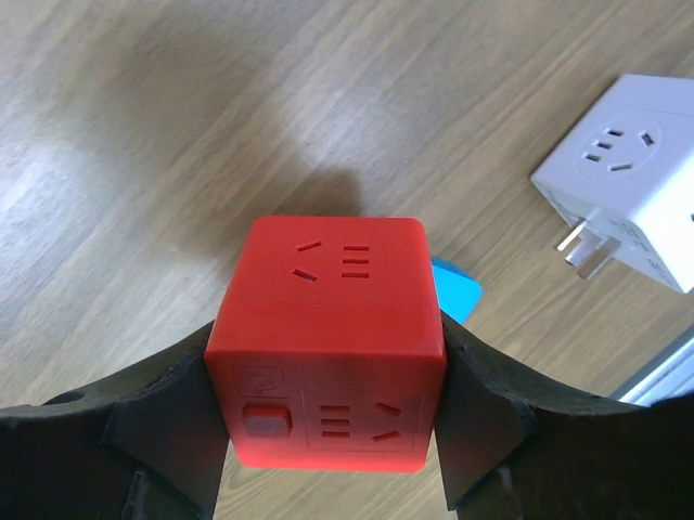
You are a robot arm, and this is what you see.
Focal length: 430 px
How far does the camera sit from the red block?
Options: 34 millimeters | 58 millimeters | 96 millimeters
96 millimeters
